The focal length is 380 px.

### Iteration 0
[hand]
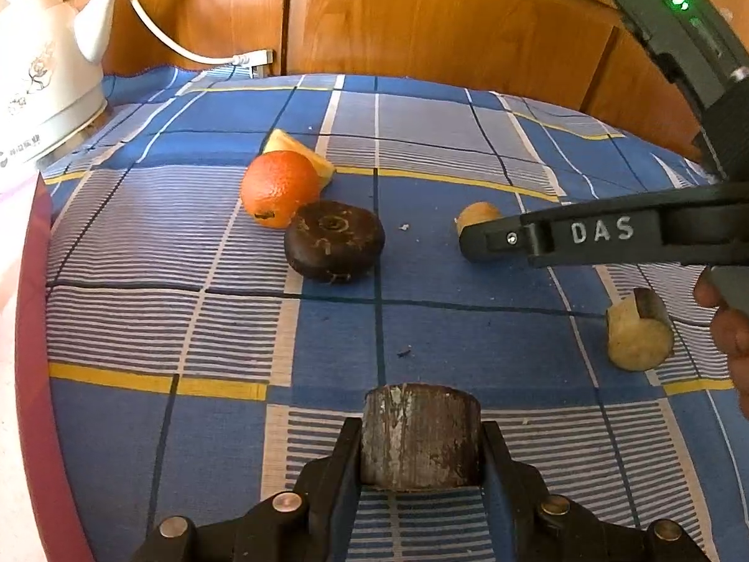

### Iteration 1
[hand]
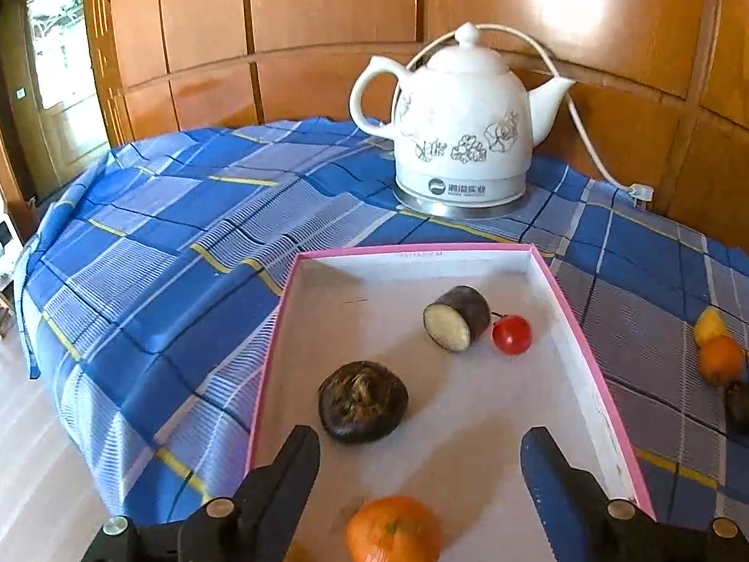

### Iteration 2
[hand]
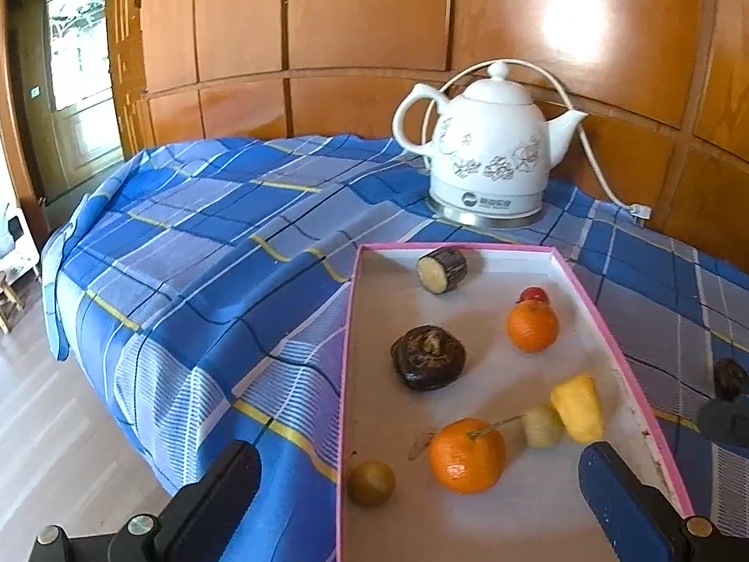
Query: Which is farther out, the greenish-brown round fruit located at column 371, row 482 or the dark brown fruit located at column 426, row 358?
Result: I'd go with the dark brown fruit.
